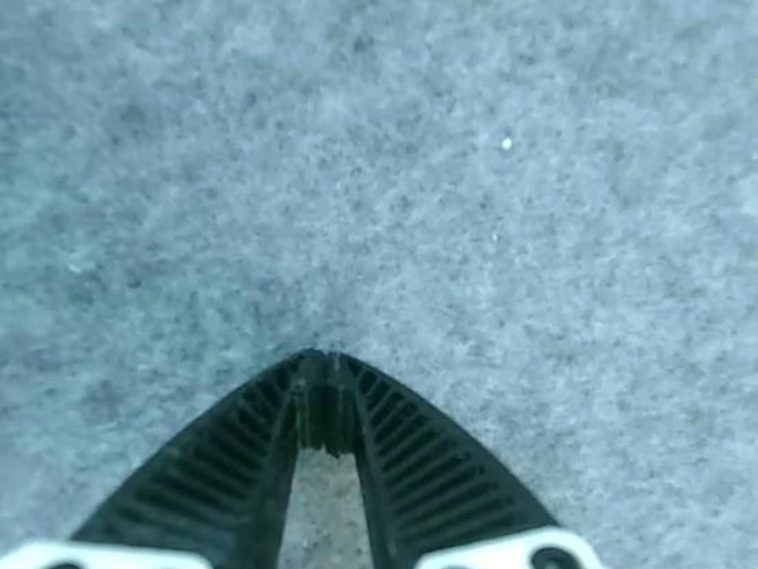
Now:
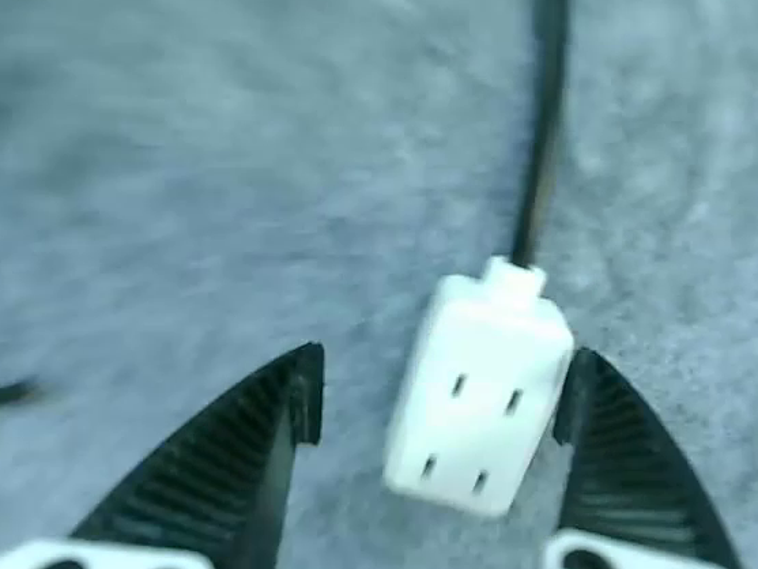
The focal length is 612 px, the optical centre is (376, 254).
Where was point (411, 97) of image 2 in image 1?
out of view
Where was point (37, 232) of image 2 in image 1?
out of view
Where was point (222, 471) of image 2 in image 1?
on the gripper
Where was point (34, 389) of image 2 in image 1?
out of view
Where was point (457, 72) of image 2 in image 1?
out of view
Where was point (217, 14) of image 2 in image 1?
out of view
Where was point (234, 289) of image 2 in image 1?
out of view
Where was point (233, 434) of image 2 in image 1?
on the gripper
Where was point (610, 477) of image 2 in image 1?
on the gripper
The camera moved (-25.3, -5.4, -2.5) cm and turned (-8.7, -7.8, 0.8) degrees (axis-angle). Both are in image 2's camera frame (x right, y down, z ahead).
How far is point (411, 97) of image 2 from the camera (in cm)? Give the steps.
Same point in image 1: out of view, so can't triangulate
Depth by eye ≈ 12.6 cm
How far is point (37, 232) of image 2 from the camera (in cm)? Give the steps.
Same point in image 1: out of view, so can't triangulate
Depth by eye ≈ 14.5 cm
